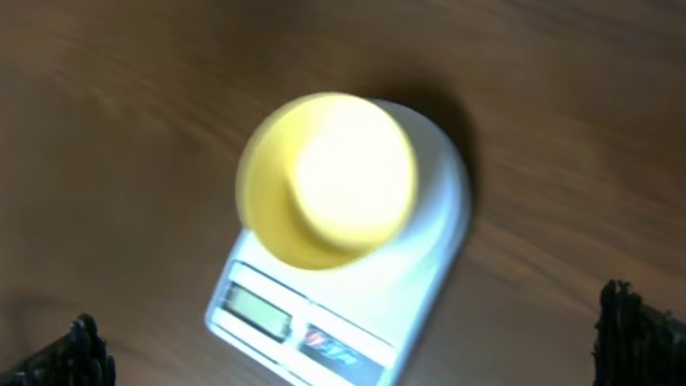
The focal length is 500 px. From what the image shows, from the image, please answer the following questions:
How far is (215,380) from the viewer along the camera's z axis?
1.317 feet

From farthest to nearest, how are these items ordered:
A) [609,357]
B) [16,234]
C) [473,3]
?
1. [16,234]
2. [473,3]
3. [609,357]

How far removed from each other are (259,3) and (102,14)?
0.645 ft

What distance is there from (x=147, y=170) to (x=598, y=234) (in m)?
0.39

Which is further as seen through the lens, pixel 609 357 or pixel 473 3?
pixel 473 3

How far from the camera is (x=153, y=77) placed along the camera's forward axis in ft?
1.62

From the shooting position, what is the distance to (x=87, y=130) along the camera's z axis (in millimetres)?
504

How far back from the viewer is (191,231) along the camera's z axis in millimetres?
440

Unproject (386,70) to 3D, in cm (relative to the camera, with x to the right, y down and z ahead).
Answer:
(3.7, -10.4, 41.9)

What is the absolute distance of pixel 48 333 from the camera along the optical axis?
1.515 ft

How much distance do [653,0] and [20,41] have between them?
0.65 metres

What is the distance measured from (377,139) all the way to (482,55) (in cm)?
12.5

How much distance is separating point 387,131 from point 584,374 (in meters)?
0.20

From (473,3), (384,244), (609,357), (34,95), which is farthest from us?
(34,95)

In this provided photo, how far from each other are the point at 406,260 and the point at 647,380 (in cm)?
26.6

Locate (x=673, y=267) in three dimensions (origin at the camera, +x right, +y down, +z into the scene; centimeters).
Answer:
(21.5, 4.9, 32.5)

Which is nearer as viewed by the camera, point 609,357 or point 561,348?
point 609,357

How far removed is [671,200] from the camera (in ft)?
1.09

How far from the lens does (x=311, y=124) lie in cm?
35.3

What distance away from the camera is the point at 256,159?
1.129ft

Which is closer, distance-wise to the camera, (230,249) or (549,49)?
(549,49)

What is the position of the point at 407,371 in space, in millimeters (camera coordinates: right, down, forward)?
(46, 128, 360)

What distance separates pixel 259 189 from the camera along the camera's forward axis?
0.35 metres
